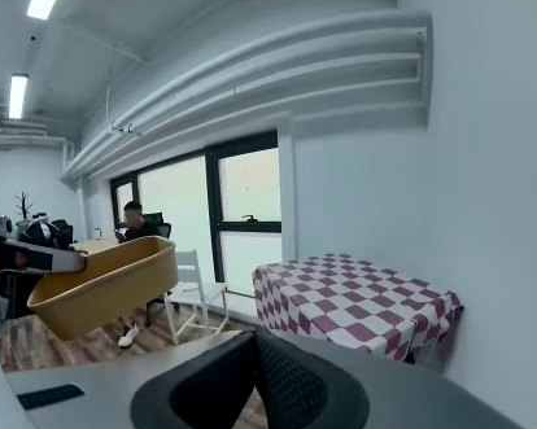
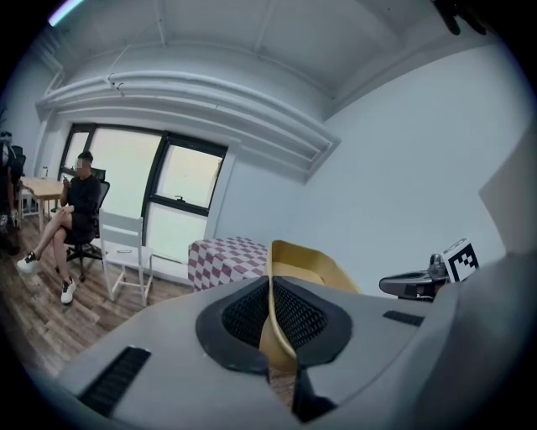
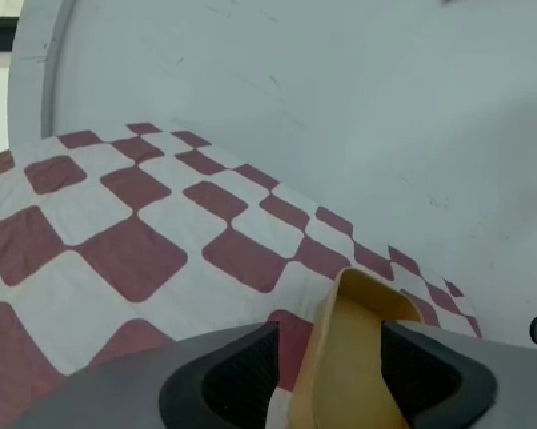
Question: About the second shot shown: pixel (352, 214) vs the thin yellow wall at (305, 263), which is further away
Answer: pixel (352, 214)

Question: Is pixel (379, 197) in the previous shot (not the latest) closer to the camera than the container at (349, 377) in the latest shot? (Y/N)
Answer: N

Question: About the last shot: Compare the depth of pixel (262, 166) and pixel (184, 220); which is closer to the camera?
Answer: pixel (184, 220)

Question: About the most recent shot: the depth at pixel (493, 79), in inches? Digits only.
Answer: 10.6

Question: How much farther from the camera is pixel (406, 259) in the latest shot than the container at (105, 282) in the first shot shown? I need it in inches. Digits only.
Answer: 8.5

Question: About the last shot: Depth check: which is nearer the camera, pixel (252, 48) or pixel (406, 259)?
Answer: pixel (406, 259)

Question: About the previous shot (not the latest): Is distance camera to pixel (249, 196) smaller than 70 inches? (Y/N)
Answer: Y

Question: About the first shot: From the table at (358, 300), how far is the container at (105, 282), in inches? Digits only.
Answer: 30.5

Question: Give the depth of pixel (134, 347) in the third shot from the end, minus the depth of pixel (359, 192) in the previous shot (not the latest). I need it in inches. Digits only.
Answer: 15.4

